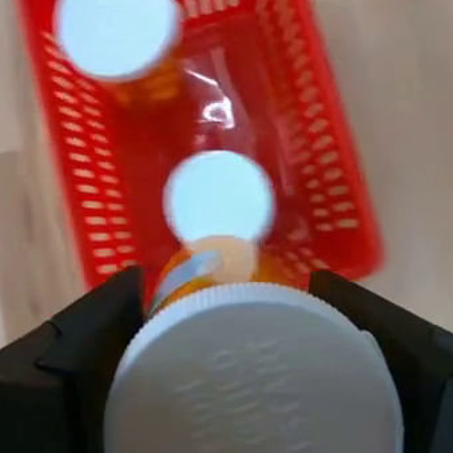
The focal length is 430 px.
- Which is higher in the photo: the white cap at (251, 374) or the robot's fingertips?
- the robot's fingertips
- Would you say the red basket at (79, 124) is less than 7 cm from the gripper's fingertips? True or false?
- false
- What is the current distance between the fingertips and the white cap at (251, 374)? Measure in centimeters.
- 4.6 cm
